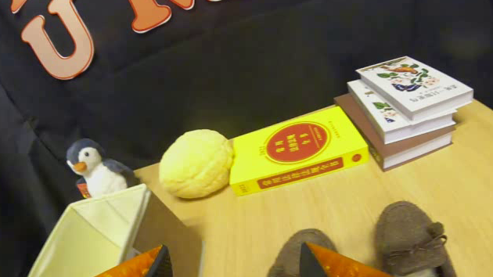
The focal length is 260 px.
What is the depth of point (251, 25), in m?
0.569
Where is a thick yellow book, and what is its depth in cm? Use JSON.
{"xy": [308, 147], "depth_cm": 45.9}
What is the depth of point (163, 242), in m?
0.286
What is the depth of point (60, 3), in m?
0.526
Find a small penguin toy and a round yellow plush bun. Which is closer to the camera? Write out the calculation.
Small penguin toy: pixel (106, 174), depth ~ 56.0 cm
Round yellow plush bun: pixel (193, 170), depth ~ 45.8 cm
Depths: 45.8 < 56.0
Closer to the camera: round yellow plush bun
